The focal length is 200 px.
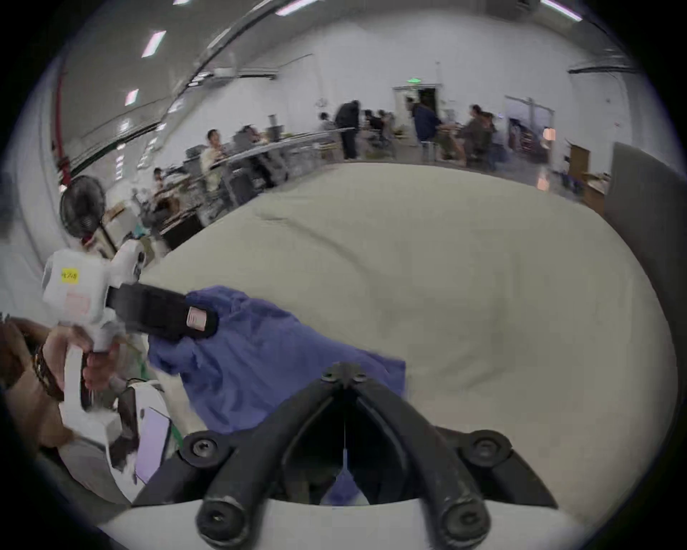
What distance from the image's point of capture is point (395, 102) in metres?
4.75

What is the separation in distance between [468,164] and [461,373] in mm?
4350

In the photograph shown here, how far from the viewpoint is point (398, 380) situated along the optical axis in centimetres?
21.6

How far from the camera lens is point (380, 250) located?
428mm

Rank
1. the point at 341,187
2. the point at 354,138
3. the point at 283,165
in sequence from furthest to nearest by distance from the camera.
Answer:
1. the point at 354,138
2. the point at 283,165
3. the point at 341,187

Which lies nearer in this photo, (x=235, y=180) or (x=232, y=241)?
(x=232, y=241)

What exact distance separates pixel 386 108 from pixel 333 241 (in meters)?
7.08

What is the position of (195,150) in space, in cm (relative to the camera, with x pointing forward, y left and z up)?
(196.7, 203.5, 171.1)

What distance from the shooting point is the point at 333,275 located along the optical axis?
15.20 inches

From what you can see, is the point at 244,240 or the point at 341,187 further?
the point at 341,187

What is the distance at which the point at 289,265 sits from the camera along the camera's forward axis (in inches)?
16.97

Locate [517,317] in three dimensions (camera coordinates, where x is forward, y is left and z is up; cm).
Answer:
(24.4, -28.1, -6.7)

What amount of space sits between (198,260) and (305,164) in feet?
3.23

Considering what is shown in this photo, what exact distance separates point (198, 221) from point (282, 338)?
1727mm

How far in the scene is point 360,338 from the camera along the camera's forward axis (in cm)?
27.4

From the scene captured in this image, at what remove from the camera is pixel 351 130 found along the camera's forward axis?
3354 mm

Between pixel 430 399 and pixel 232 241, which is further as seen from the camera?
pixel 232 241

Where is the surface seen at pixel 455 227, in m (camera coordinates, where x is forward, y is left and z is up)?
(0.470, -0.292, 0.125)

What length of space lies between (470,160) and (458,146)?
43.7cm

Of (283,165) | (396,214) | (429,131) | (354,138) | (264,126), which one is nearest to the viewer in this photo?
(396,214)

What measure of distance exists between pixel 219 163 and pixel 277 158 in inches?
44.05

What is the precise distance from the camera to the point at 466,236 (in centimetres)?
43.3

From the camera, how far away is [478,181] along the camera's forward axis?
2.592 ft
